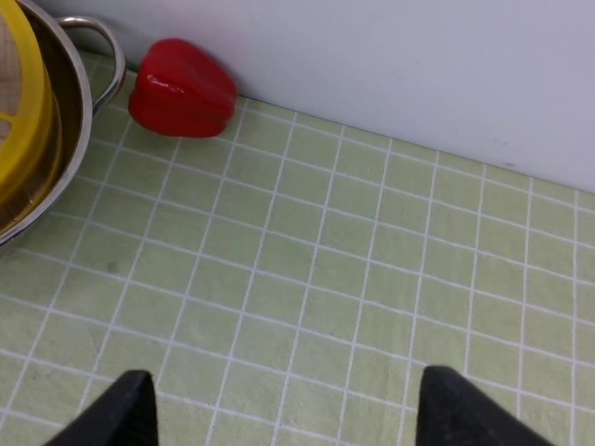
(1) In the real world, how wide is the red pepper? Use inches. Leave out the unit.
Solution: 3.4
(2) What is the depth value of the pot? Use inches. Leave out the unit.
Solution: 18.3
